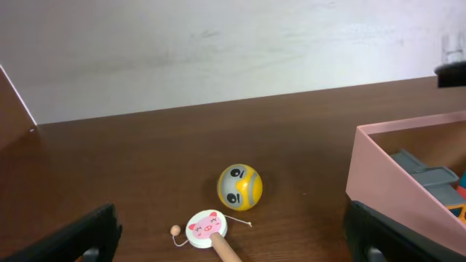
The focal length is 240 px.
Input: The pig-faced rattle drum is to the right of the end effector, true?
Output: no
Input: What's the move from fingertips to the wooden handle, per gripper axis? Answer in a sentence.
Output: You'd move 1.2 centimeters to the left, 15.3 centimeters down and 10.3 centimeters forward.
Input: How far left/right must the TCP travel to sit in line with the yellow face ball? Tell me briefly.
Output: Should be 0.8 centimeters to the right.
Input: Along the approach axis only, how far from the fingertips to the yellow face ball? Tell me briefly.
Output: About 15.6 centimeters along the axis.
Input: what depth is the pig-faced rattle drum at
Tell me briefly.
Output: 28.1 centimeters, roughly.
